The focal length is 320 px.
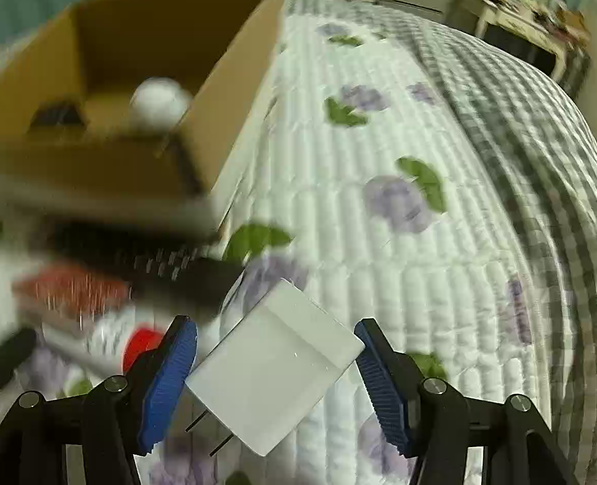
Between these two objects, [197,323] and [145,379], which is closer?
[145,379]

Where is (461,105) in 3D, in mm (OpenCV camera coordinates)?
(163, -133, 260)

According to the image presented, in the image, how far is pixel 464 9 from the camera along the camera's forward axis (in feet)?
4.455

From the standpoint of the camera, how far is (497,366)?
0.465 feet

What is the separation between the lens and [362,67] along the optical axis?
0.962 ft

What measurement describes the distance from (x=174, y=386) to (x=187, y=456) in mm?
83

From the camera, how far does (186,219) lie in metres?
0.169

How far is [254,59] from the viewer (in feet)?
0.528

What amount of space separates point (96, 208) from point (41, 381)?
11.8 cm

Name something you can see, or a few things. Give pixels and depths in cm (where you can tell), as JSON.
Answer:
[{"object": "grey checked blanket", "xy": [558, 183]}, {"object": "white plug charger", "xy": [276, 367], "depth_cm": 9.3}]

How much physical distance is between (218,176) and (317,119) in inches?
5.01

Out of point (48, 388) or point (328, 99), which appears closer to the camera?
point (48, 388)

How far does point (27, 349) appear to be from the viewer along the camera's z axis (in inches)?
3.57

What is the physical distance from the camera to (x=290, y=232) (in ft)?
0.645

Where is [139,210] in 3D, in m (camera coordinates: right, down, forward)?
(-0.089, -0.018, 0.161)

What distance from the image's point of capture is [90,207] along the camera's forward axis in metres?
0.164

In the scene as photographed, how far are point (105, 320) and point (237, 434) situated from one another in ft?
0.351

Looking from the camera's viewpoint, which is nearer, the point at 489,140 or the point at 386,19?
the point at 489,140
